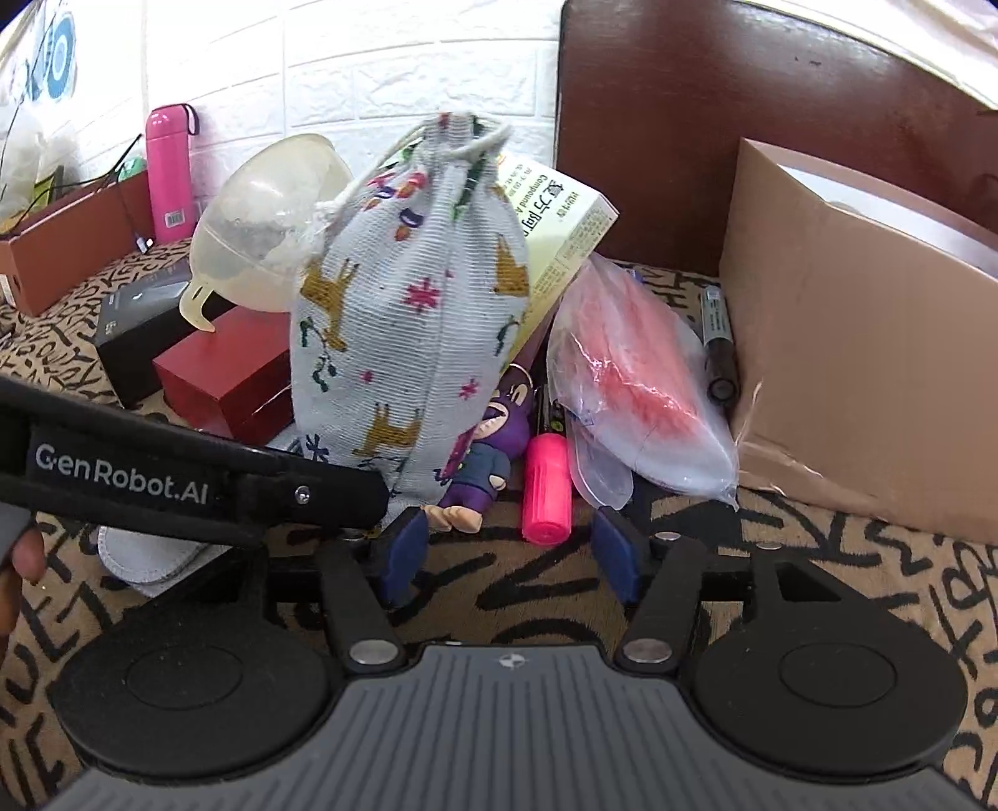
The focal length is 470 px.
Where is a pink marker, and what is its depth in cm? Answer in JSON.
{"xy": [546, 493], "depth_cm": 15.9}
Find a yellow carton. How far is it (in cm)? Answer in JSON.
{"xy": [562, 237], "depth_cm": 15.7}
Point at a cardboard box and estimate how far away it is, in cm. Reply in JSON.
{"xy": [874, 350], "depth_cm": 12.1}
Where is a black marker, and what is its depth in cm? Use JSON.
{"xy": [718, 337], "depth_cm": 21.2}
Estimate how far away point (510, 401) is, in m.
0.173
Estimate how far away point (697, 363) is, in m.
0.196
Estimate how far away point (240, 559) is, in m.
0.078
